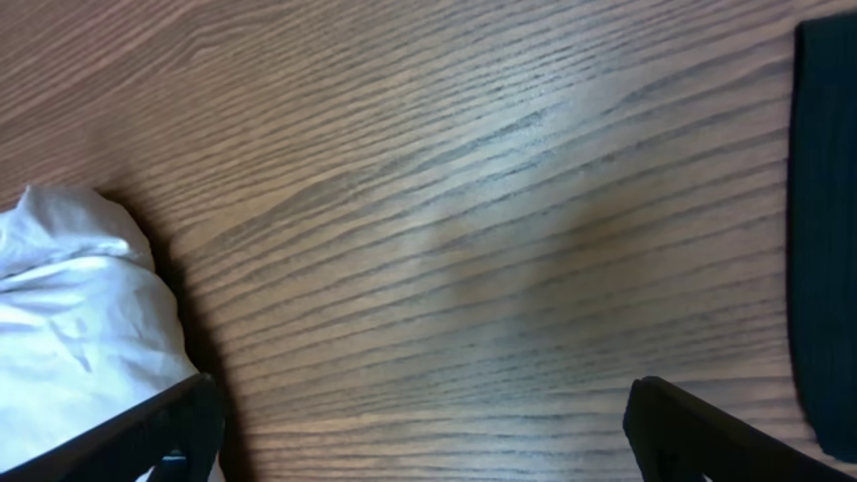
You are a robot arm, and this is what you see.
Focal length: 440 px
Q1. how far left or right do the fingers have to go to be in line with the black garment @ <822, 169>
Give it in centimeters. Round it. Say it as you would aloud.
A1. fourteen centimetres right

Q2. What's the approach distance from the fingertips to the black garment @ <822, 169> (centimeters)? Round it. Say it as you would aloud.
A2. eight centimetres

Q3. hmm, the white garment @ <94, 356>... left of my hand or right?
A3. left

